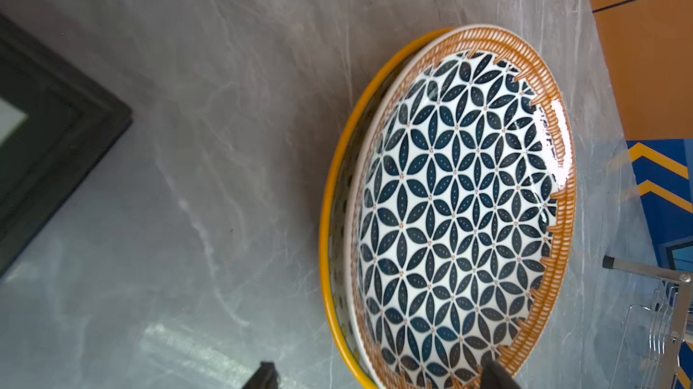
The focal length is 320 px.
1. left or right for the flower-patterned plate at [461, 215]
Right
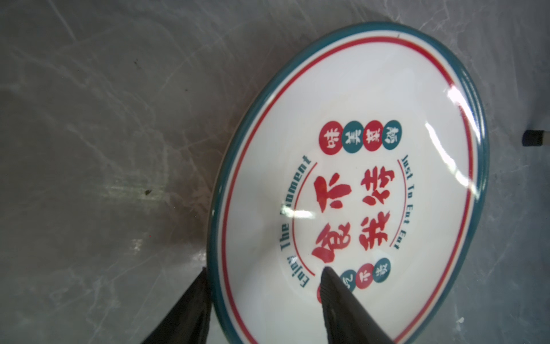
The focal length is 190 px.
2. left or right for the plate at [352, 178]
Right
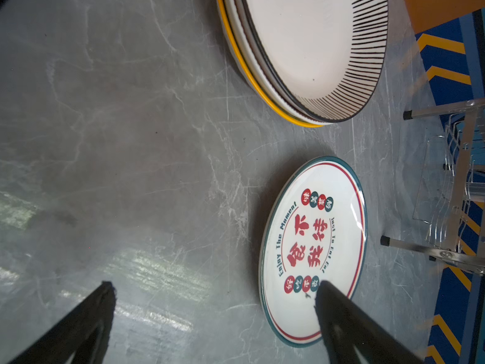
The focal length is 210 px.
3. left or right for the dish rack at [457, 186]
Right
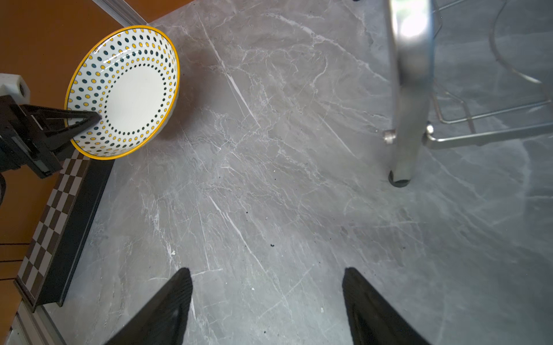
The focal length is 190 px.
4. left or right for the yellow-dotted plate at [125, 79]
Left
